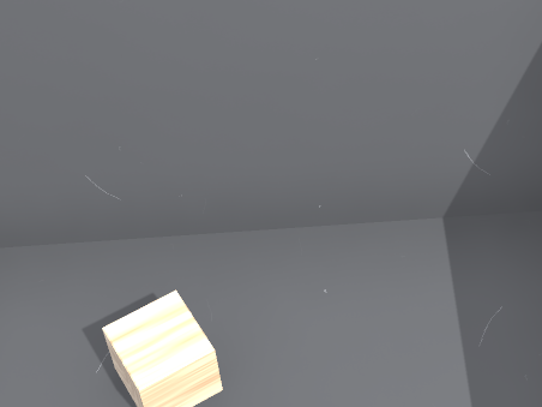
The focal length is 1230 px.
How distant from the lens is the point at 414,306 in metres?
0.439

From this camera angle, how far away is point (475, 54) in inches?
15.44

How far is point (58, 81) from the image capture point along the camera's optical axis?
0.395 metres

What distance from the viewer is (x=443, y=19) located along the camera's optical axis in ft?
1.244

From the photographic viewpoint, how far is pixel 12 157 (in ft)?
1.394

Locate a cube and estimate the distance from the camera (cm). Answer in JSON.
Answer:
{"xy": [163, 359], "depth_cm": 40.1}

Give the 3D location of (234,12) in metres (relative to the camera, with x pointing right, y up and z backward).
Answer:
(-0.011, 0.058, -0.374)

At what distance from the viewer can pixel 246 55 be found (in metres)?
0.389

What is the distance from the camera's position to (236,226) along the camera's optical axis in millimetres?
461

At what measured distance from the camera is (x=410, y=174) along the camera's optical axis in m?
0.440
